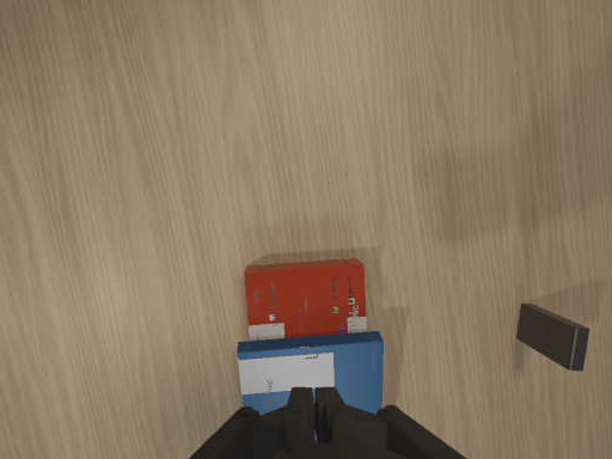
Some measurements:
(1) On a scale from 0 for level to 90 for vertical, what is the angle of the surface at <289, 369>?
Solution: Around 12°
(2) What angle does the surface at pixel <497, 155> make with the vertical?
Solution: Around 90°
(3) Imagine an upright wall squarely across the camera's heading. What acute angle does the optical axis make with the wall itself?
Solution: Around 7°
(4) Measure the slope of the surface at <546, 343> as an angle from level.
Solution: Around 90°
